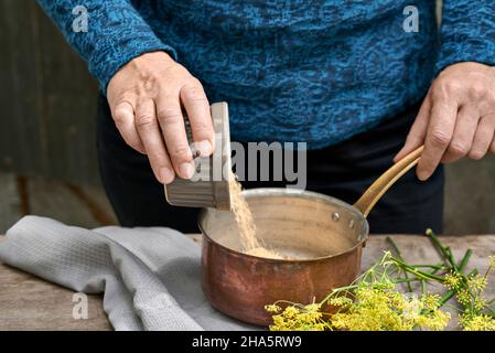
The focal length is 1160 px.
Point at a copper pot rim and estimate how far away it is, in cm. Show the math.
Location: (299, 194)
Endpoints: (197, 223), (367, 223)
Span in the image = 367 - 197 = 170 px
Real span ~ 16.7 cm
Distance = focal length * real span / span in the image = 1160 * 16.7 / 170 = 114.0 cm
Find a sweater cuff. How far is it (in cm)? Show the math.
Location: (124, 54)
Endpoints: (89, 70), (159, 40)
Span in the image = sqrt((159 - 89)**2 + (70 - 40)**2) = 76 px
Real span ~ 7.4 cm
Distance = focal length * real span / span in the image = 1160 * 7.4 / 76 = 112.9 cm
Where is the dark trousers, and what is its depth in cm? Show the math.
Location: (322, 179)
Endpoints: (104, 179), (441, 182)
Span in the image = sqrt((441 - 104)**2 + (182 - 179)**2) = 337 px
Real span ~ 39.6 cm
Distance = focal length * real span / span in the image = 1160 * 39.6 / 337 = 136.3 cm
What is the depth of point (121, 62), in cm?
113.0
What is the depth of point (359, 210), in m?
1.116
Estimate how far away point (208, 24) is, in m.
1.230
